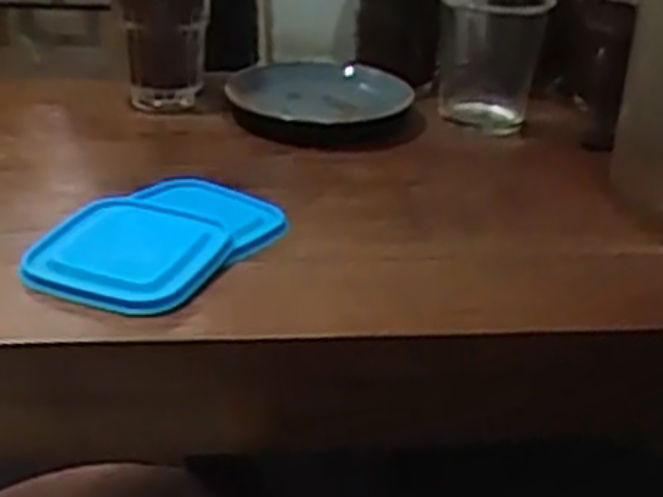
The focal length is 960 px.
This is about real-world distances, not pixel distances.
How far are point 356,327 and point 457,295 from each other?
7.3 cm

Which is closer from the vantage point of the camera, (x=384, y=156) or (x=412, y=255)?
(x=412, y=255)

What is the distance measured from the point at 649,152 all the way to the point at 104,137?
0.379 metres

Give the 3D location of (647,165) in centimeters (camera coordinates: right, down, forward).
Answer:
(20.1, -5.3, 60.7)

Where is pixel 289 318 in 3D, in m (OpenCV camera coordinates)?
(-0.021, 0.036, 0.486)

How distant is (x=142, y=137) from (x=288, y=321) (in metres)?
0.280

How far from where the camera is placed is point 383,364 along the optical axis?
1.635 feet

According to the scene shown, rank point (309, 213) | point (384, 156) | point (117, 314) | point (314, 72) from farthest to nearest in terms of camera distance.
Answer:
point (314, 72) > point (384, 156) > point (309, 213) > point (117, 314)

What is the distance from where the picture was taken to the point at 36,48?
87.5cm

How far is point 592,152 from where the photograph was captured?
0.709 m

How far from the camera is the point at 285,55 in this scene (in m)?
0.887

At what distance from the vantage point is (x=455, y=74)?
83.0cm

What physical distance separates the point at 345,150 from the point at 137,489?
0.336 metres

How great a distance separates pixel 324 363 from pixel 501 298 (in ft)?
0.365

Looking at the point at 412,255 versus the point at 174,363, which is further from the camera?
the point at 412,255

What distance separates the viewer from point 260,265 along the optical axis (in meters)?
0.539

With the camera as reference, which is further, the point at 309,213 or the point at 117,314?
the point at 309,213

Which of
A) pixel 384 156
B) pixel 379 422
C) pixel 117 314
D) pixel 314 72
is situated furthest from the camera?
pixel 314 72

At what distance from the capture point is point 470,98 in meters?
0.799

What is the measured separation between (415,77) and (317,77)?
0.122 m

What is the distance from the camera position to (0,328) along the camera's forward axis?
0.461 m

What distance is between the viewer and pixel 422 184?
0.664 meters

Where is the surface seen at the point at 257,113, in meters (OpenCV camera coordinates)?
(-0.054, -0.099, 0.704)
